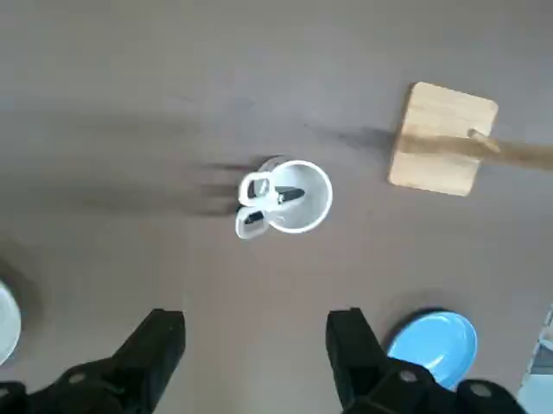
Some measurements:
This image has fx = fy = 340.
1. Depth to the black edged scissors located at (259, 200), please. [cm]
The depth is 39.1 cm.
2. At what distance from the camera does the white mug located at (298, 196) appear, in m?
About 0.492 m.
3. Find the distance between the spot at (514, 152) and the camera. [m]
Maybe 0.395 m.
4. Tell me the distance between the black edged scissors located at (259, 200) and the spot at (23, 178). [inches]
It comes to 12.4 in.
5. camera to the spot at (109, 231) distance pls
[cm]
Its depth is about 47.3 cm.
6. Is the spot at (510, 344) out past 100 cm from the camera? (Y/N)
N
